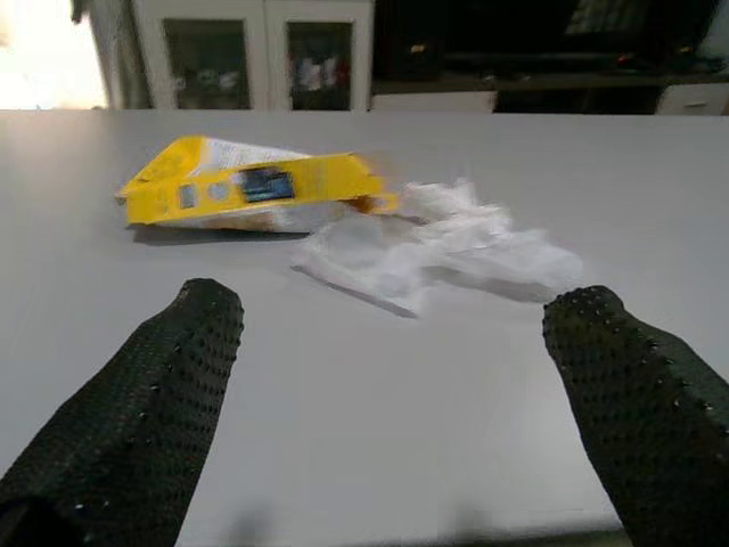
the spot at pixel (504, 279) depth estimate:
308 mm
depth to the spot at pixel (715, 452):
58 mm
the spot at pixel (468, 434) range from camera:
205 mm
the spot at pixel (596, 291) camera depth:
94 mm
